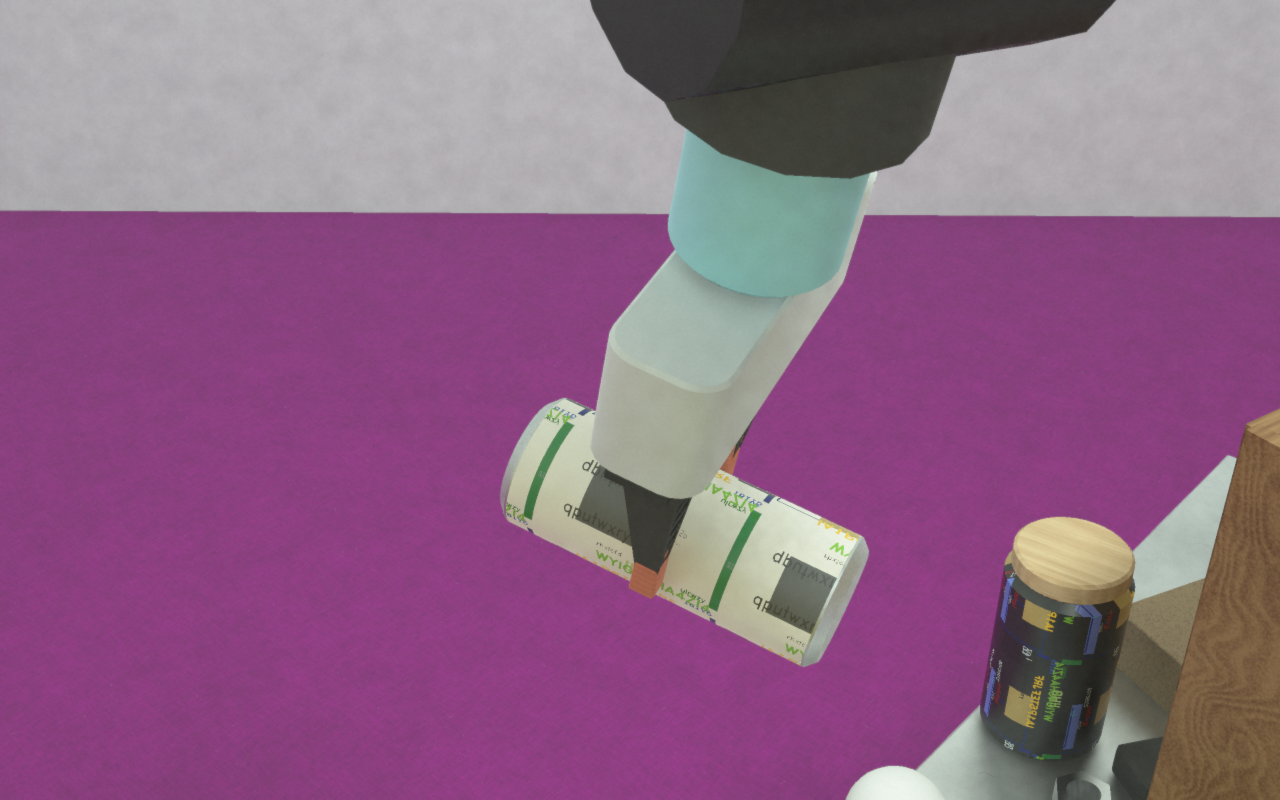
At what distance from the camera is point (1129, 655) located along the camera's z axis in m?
1.04

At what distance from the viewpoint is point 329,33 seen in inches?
124.32

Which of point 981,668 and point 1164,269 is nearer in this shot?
point 981,668

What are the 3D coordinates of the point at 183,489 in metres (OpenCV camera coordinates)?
(-0.738, 0.145, 2.456)

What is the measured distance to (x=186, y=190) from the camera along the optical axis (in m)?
3.34

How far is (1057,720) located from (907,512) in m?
1.49

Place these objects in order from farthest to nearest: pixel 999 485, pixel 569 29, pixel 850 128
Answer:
pixel 569 29, pixel 999 485, pixel 850 128

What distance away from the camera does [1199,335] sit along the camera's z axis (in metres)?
2.94

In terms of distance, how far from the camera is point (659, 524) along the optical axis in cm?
50.7

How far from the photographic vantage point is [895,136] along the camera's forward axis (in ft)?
1.34

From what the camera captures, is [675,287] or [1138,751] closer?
[675,287]

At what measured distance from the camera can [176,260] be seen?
10.354 ft

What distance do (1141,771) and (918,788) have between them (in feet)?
0.53

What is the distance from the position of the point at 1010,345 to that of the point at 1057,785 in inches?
80.36

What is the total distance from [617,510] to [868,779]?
40.0 centimetres

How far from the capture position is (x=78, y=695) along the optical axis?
2.04 meters

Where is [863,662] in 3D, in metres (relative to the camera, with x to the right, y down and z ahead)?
(0.312, 0.367, 2.122)
